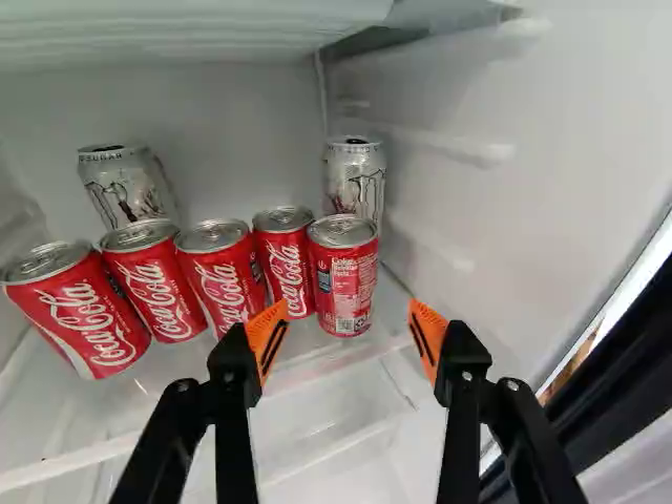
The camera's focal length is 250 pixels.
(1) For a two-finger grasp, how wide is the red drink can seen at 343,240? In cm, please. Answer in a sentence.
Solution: The red drink can seen at 343,240 is approximately 5.1 centimetres in width.
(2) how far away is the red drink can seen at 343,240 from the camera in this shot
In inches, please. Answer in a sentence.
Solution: The camera sees the red drink can seen at 343,240 at a depth of 7.5 inches.
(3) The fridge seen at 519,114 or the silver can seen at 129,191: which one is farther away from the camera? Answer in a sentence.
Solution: Between the fridge seen at 519,114 and the silver can seen at 129,191, the more distant from the lens is the silver can.
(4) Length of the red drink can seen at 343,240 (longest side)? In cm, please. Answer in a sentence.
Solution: Based on the photo, the length of the red drink can seen at 343,240 is estimated at 11.0 centimetres.
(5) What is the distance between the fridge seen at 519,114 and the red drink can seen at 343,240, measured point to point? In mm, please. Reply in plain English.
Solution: Straight-line distance, the fridge seen at 519,114 to the red drink can seen at 343,240: 130 millimetres.
